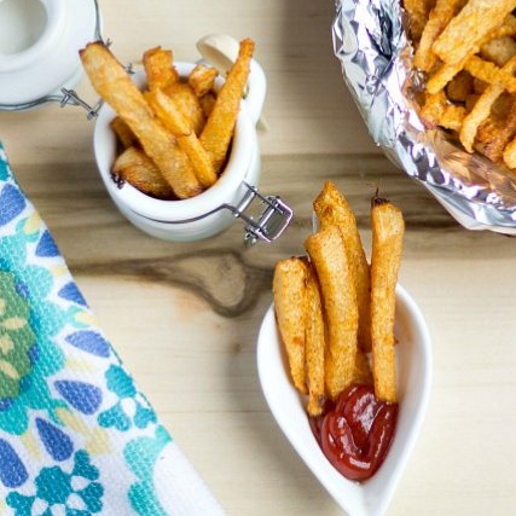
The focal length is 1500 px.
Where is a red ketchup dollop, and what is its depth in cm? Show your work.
Pixel: (357, 432)
Endpoints: (346, 476), (367, 387)
Span in pixels = √((367 - 346)² + (476 - 387)²) = 91 px
True span ≈ 3.5 cm
Depth = focal length × true span / span in pixels = 1500 × 3.5 / 91 = 57.7 cm
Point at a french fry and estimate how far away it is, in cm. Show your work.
Pixel: (386, 295)
Endpoints: (383, 399), (386, 201)
Span in pixels = √((386 - 383)² + (399 - 201)²) = 198 px
True span ≈ 7.4 cm
Depth = focal length × true span / span in pixels = 1500 × 7.4 / 198 = 56.1 cm
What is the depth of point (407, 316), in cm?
58.3
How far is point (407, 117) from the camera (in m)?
0.578
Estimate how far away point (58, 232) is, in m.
0.623
